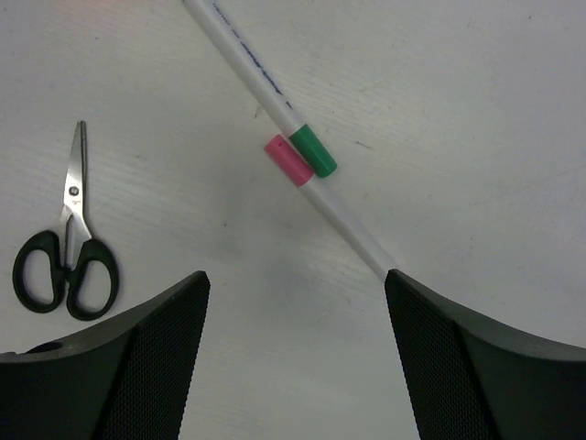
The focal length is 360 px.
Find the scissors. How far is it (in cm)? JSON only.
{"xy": [82, 249], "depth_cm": 20.9}
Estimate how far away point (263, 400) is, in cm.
24.8
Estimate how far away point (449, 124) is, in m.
0.209
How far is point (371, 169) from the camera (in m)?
0.213
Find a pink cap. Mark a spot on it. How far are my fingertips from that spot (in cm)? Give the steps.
Where the fingertips would meet: pixel (296, 269), depth ≈ 14.9 cm
Pink cap: pixel (277, 148), depth ≈ 19.9 cm
Ahead = object depth − fingertip depth = 19.9 − 14.9 = 5.0 cm
Right of the fingertips ≈ -1.1 cm
Down from the fingertips ≈ -6.0 cm
Straight-line distance = √(ahead² + right² + down²) = √(5.0² + (-1.1)² + (-6.0)²) = 7.9 cm
